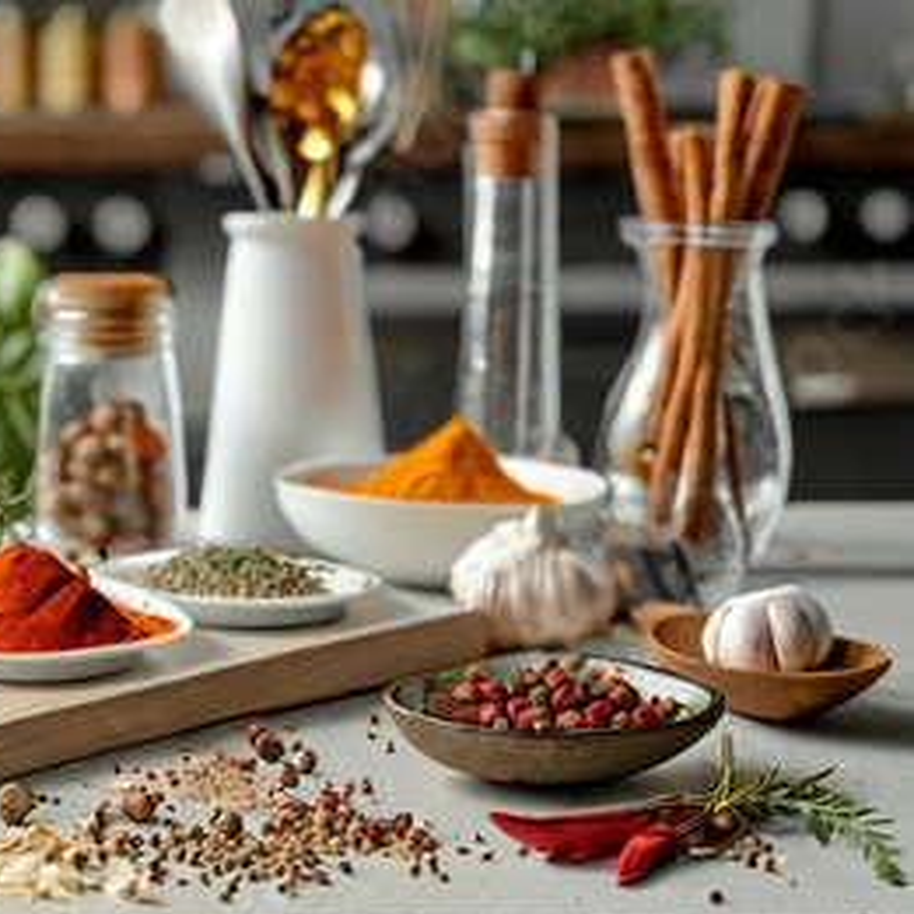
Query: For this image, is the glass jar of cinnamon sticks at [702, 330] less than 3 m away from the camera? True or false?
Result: True.
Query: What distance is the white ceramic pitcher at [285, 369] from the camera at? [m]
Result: 1.708
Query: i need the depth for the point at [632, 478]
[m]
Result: 1.653
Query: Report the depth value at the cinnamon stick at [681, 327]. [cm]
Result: 162.7
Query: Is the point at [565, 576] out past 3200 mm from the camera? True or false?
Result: False.
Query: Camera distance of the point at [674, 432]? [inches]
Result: 64.1
